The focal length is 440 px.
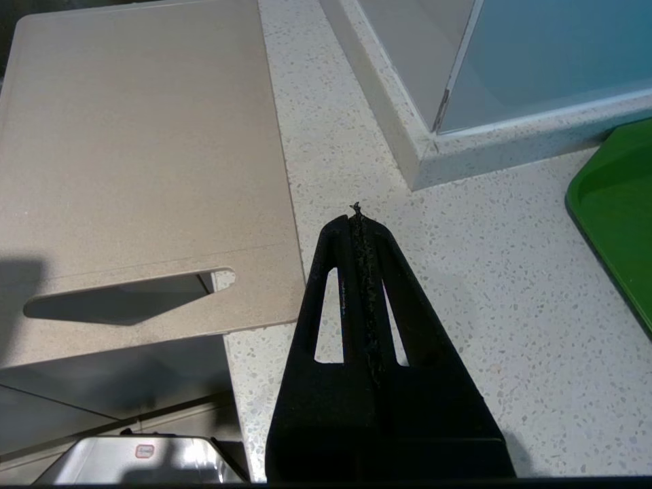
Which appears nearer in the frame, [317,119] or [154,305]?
[154,305]

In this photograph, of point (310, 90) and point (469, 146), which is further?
point (310, 90)

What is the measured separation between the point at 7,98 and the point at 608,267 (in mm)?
529

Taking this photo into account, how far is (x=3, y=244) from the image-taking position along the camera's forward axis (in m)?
0.32

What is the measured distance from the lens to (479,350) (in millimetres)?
293

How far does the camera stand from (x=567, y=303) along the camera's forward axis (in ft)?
1.03

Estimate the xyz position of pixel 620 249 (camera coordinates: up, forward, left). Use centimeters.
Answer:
(-0.4, 34.9, -23.0)

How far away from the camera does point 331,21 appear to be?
0.44 meters

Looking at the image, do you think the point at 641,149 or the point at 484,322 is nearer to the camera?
the point at 484,322

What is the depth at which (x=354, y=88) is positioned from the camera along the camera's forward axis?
1.342ft

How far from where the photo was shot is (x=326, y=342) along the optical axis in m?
0.29

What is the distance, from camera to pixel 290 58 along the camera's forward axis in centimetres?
43.0

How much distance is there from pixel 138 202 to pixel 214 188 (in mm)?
61

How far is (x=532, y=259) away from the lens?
330 millimetres

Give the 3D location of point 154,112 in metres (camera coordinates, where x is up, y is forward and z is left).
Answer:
(0.117, 0.387, 0.153)

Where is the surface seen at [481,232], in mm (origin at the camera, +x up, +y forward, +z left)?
(9, 339, -118)

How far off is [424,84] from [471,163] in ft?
0.24

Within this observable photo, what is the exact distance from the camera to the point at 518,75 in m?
0.30

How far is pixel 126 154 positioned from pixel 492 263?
1.000 ft

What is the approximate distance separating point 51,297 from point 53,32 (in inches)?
12.03

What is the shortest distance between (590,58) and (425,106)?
0.12 metres
